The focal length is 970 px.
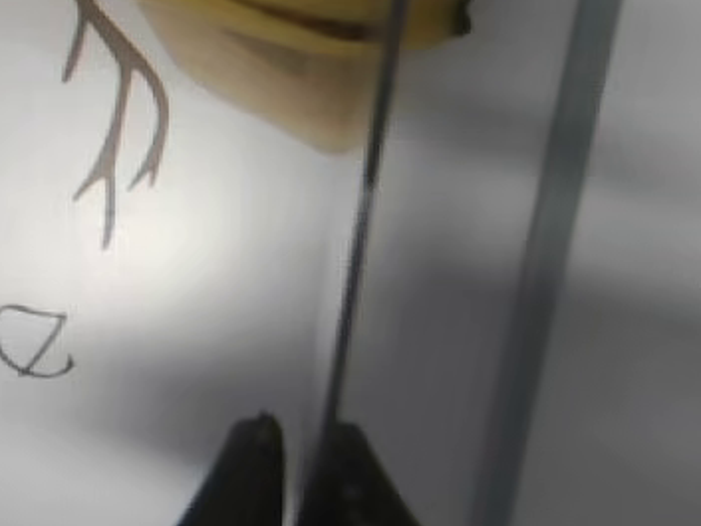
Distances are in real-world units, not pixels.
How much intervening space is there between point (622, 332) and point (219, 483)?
12.3 cm

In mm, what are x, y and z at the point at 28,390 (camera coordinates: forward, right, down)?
(195, -65, 26)

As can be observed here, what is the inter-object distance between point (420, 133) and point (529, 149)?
0.022 metres

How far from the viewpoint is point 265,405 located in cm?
19.7

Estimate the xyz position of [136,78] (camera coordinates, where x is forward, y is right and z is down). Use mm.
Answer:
(189, -42, -36)

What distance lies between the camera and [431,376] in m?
0.198

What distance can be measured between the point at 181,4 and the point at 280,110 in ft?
0.107

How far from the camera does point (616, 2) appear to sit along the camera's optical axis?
19.4 cm

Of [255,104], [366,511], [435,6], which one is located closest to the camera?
[366,511]

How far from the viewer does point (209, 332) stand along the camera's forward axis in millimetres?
195

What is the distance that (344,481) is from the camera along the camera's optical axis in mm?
101

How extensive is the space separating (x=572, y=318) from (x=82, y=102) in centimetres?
10.8

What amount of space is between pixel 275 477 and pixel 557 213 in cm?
11.1

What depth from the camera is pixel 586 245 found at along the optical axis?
201mm

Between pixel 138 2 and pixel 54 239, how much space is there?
0.050m

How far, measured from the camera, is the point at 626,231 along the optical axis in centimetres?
20.1

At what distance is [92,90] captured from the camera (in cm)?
18.9

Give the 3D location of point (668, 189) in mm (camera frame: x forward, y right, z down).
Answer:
(200, 63, -15)

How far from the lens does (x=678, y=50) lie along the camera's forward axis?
7.74 inches

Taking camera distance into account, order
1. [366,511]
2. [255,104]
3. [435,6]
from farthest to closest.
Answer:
[255,104] → [435,6] → [366,511]

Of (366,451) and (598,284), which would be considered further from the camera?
(598,284)

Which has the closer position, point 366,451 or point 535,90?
point 366,451
